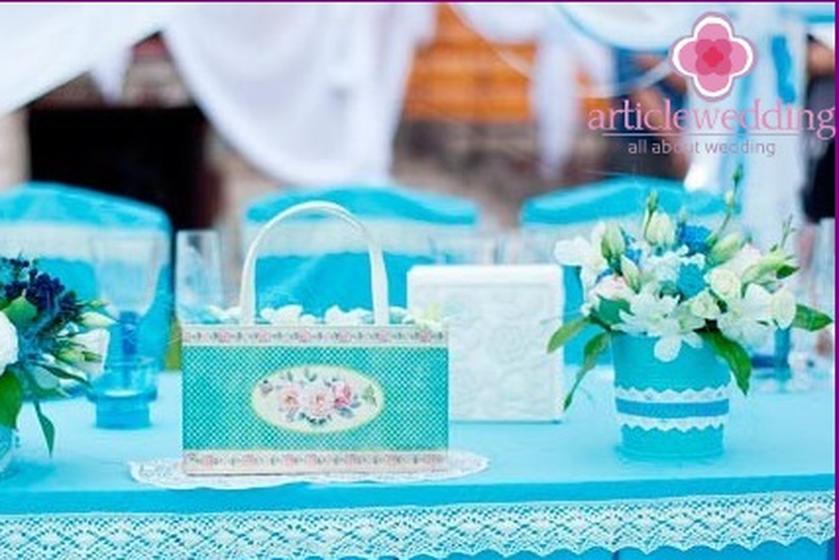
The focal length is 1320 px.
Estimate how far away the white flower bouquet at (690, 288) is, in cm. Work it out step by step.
Edge pixels: (558, 327), (830, 327)
True span ≈ 31.9 cm
Span in pixels = 830 - 558 = 272 px
Depth = focal length * true span / span in pixels = 1320 * 31.9 / 272 = 154.8 cm
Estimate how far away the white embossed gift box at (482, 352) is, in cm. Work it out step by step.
Edge pixels: (407, 305), (563, 305)
True span ≈ 21.3 cm
Span in pixels = 563 - 407 = 156 px
Depth = focal length * true span / span in pixels = 1320 * 21.3 / 156 = 180.2 cm
